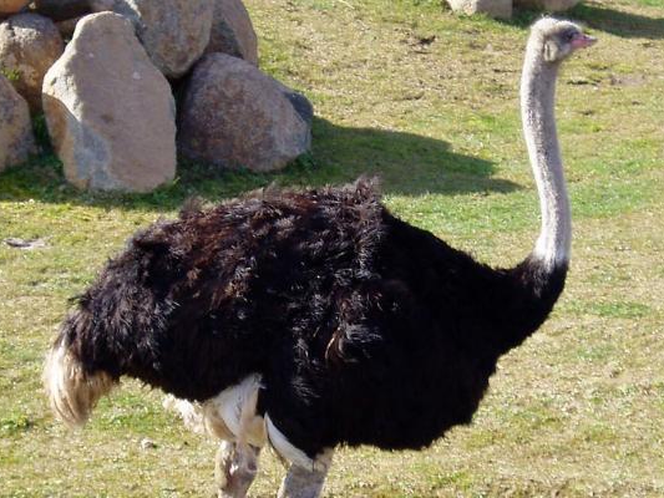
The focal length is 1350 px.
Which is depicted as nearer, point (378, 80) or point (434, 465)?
point (434, 465)

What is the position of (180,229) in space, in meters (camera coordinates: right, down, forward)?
(-0.54, -0.07, 4.80)

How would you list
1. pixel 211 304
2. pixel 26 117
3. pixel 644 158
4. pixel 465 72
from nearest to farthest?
1. pixel 211 304
2. pixel 26 117
3. pixel 644 158
4. pixel 465 72

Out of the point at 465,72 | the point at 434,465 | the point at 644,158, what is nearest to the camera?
the point at 434,465

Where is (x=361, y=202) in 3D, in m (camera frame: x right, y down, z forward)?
(0.11, -0.17, 4.86)

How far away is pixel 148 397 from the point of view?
21.2 ft

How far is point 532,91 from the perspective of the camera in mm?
5022

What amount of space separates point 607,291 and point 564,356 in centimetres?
120

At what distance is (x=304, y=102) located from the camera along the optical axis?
37.4 feet

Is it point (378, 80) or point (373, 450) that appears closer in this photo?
point (373, 450)

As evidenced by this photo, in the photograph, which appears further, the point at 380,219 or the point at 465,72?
the point at 465,72

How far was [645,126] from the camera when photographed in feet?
42.1

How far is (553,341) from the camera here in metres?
7.50

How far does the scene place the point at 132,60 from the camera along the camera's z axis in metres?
9.95

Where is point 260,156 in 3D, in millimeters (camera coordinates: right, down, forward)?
(-551, -720, 10498)

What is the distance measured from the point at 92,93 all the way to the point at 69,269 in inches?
73.8

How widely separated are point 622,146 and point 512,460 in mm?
6689

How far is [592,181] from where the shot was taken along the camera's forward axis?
11077 millimetres

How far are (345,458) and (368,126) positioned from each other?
21.5 feet

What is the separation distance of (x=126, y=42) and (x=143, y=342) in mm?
5802

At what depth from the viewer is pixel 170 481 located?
222 inches

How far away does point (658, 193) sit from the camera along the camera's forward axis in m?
10.8

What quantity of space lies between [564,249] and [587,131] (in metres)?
7.99
